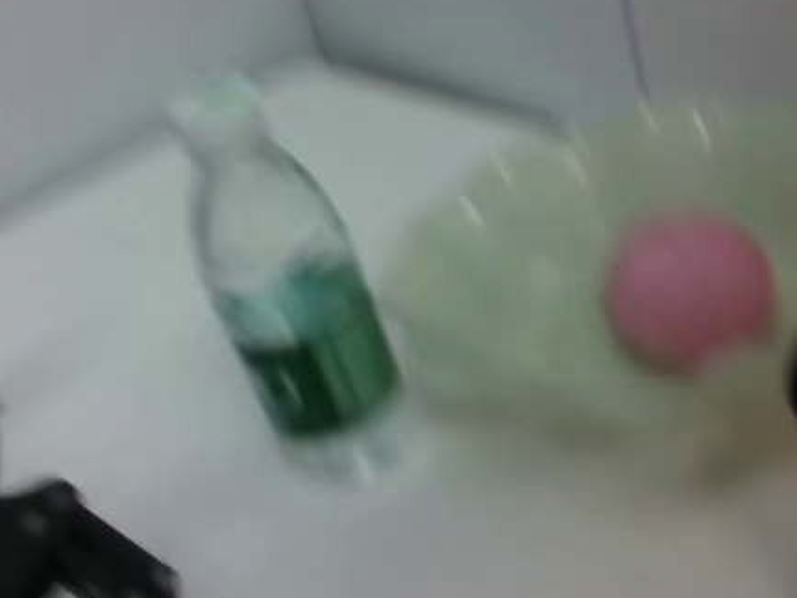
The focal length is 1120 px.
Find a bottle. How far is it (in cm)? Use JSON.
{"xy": [293, 319], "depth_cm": 42.6}
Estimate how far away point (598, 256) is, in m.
0.515
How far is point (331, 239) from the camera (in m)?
0.429
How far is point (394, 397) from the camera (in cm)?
47.4
